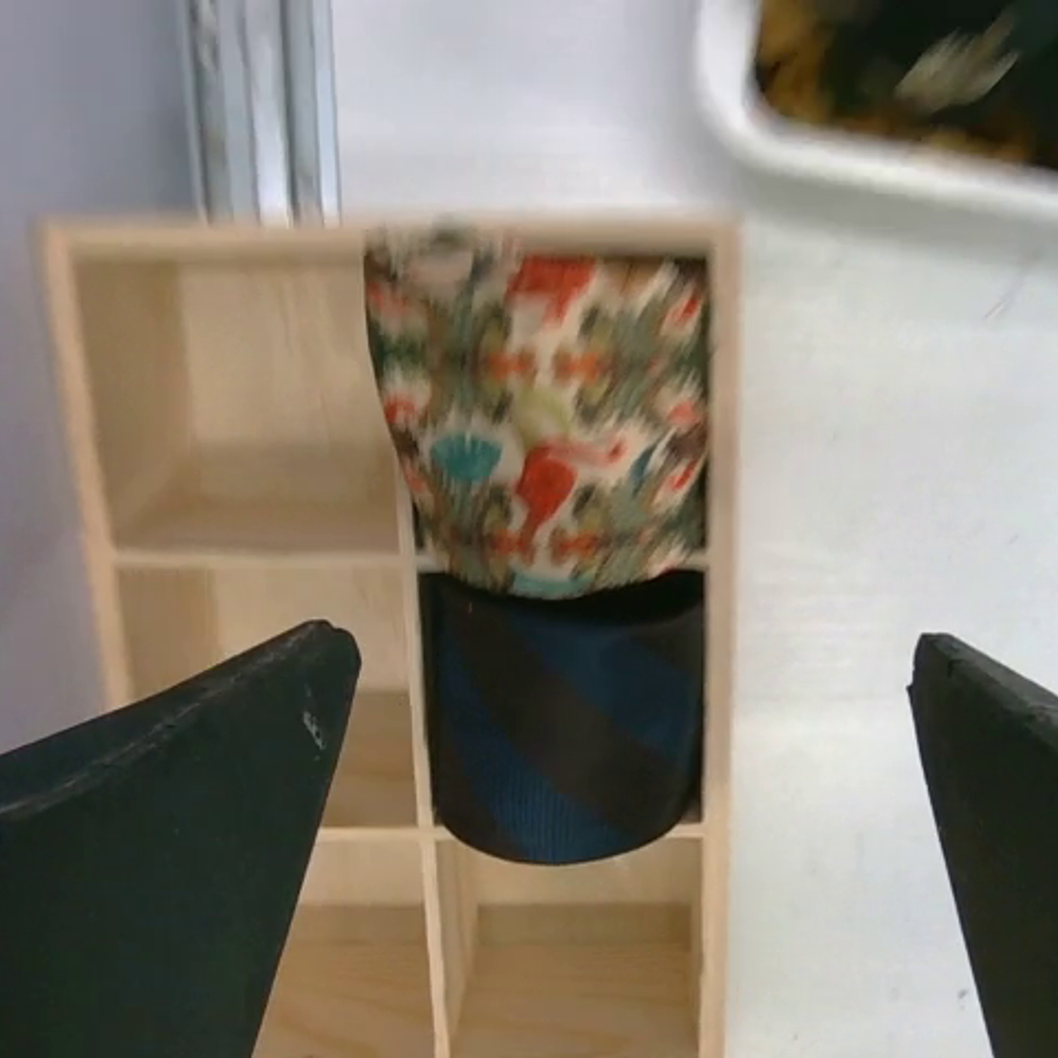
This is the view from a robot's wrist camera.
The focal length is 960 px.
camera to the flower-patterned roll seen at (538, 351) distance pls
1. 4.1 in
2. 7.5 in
2.

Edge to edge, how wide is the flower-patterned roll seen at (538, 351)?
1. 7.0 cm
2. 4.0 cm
1.

